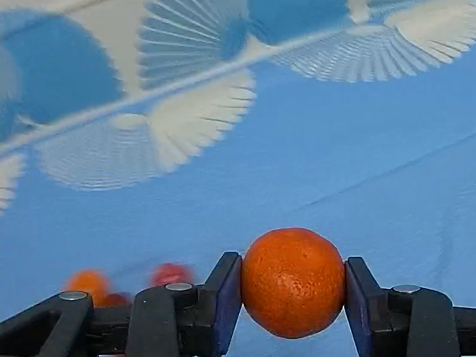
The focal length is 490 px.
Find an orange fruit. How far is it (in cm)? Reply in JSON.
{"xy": [292, 272], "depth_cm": 13.0}
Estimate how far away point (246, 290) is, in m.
0.133
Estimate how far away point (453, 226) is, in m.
0.316
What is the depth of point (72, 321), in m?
0.079
